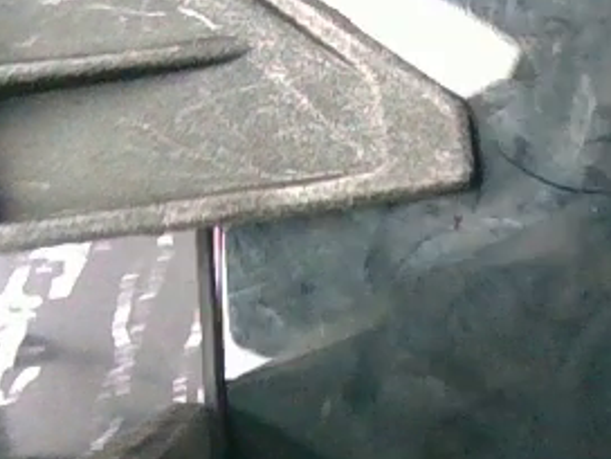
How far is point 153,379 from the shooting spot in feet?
1.112

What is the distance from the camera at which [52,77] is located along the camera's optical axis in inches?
5.66

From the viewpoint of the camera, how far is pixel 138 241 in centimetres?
36.1

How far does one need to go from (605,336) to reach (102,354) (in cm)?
26.5

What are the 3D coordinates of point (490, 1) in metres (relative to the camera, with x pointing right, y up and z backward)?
(0.026, 0.032, -0.138)

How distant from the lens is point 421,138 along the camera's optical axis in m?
0.137

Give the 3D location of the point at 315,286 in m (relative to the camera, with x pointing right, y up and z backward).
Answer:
(0.002, -0.009, -0.150)

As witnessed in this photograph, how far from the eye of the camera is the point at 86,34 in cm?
14.5

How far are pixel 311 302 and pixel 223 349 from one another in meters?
0.016

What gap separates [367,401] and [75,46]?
0.214 feet

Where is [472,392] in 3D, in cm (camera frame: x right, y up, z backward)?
(2.5, -2.4, -14.3)

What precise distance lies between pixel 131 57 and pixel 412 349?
5.7 centimetres

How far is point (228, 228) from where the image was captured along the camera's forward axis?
6.02 inches

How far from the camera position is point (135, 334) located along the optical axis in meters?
0.354

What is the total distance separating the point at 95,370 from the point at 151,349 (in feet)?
0.137

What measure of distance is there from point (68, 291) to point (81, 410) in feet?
0.158

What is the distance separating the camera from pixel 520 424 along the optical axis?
141 millimetres

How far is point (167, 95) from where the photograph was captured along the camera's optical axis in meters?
0.144
